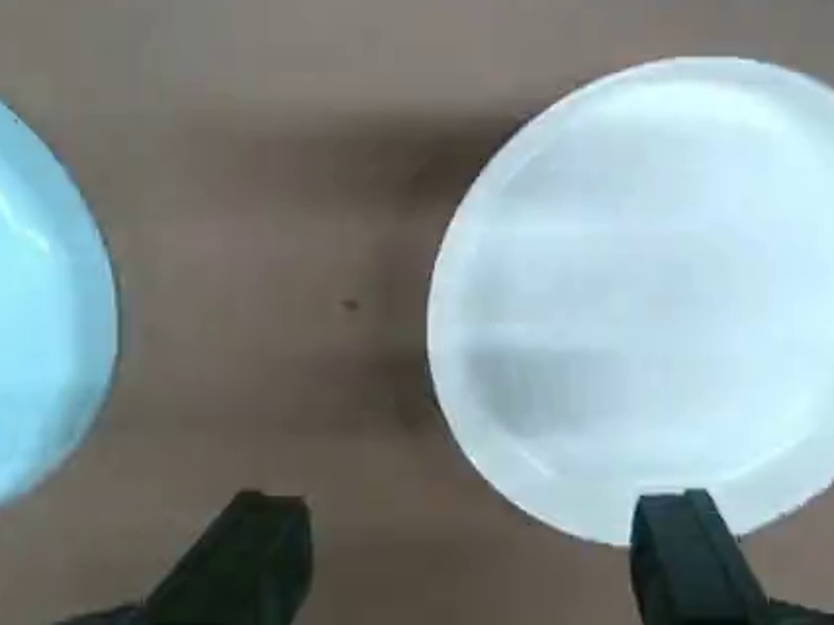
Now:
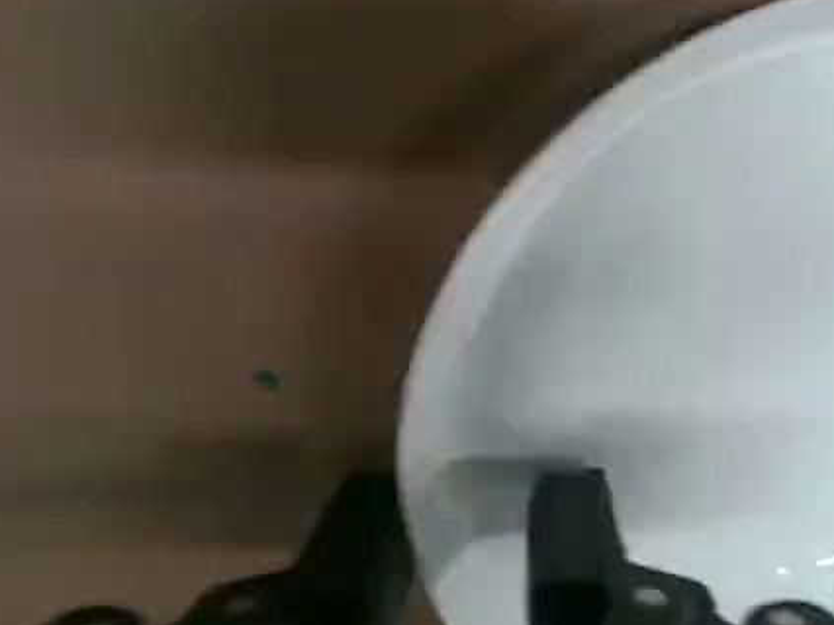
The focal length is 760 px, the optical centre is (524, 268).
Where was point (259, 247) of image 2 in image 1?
[346, 230]
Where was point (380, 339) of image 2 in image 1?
[413, 281]
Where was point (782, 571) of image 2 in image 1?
[672, 427]
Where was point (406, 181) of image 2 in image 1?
[423, 189]
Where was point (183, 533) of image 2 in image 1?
[302, 408]
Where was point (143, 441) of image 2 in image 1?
[282, 348]
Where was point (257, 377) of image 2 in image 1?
[345, 306]
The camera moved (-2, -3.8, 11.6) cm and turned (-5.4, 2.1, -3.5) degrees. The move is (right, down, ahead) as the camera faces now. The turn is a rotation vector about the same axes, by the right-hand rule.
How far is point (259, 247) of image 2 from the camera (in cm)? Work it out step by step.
Match in image 1: (346, 230)
Lens distortion: small
With the camera's turn undone = (346, 230) rotated by (5.4, -2.1, 3.5) degrees = (319, 145)
Parallax in y = 145 - 247 = -102 px
Pixels from centre = 145 - 268 = -123 px
Depth = (focal length · move down - pixels from centre · move ahead) / parallax = (760 · (-3.8) - (-123) · 11.6) / (-102) = (-2888 - (-1426.8)) / (-102) = -1461.2 / (-102) = 14.3 cm
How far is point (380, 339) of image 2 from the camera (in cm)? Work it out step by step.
Match in image 1: (413, 281)
Lens distortion: small
With the camera's turn undone = (413, 281) rotated by (5.4, -2.1, 3.5) degrees = (386, 201)
Parallax in y = 201 - 339 = -138 px
Pixels from centre = 201 - 268 = -67 px
Depth = (focal length · move down - pixels from centre · move ahead) / parallax = (760 · (-3.8) - (-67) · 11.6) / (-138) = (-2888 - (-777.2)) / (-138) = -2110.8 / (-138) = 15.3 cm
